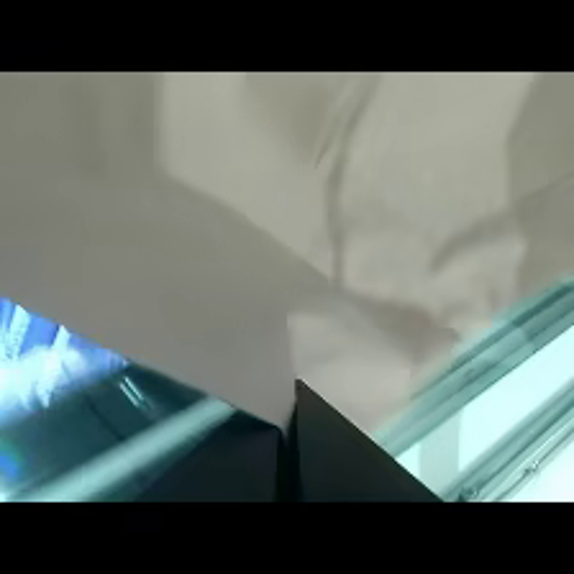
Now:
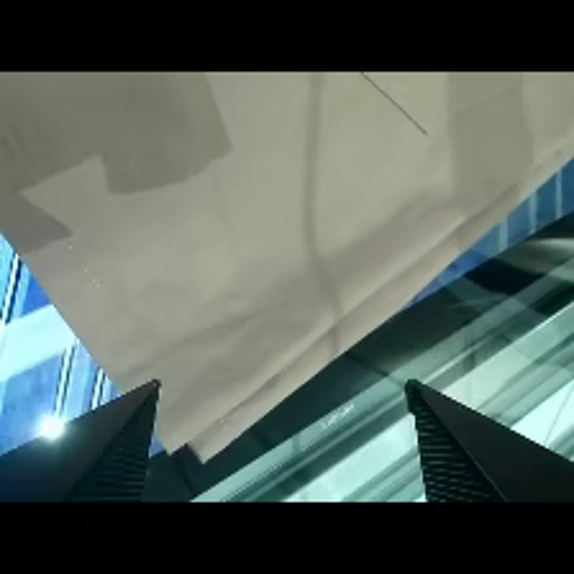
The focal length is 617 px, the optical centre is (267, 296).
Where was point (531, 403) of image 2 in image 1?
[521, 355]
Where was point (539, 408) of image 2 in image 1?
[528, 361]
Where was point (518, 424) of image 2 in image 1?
[509, 375]
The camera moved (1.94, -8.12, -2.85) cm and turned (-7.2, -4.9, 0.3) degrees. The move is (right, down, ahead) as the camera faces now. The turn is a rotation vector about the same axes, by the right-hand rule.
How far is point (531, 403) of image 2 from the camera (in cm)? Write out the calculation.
In image 1: (521, 355)
Lens distortion: small
Without the rotation = (521, 355) rotated by (7.2, 4.9, -0.3) degrees = (584, 277)
Shift in y = 277 - 403 = -126 px
Pixels from centre = 277 - 296 = -19 px
Depth = (focal length * move down - pixels from centre * move ahead) / shift = (617 * (-8.12) - (-19) * (-2.85)) / (-126) = (-5010.04 - 54.15) / (-126) = -5064.19 / (-126) = 40.2 cm
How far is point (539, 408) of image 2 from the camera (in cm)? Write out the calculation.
In image 1: (528, 361)
Lens distortion: small
Without the rotation = (528, 361) rotated by (7.2, 4.9, -0.3) degrees = (591, 283)
Shift in y = 283 - 408 = -125 px
Pixels from centre = 283 - 296 = -13 px
Depth = (focal length * move down - pixels from centre * move ahead) / shift = (617 * (-8.12) - (-13) * (-2.85)) / (-125) = (-5010.04 - 37.05) / (-125) = -5047.09 / (-125) = 40.4 cm
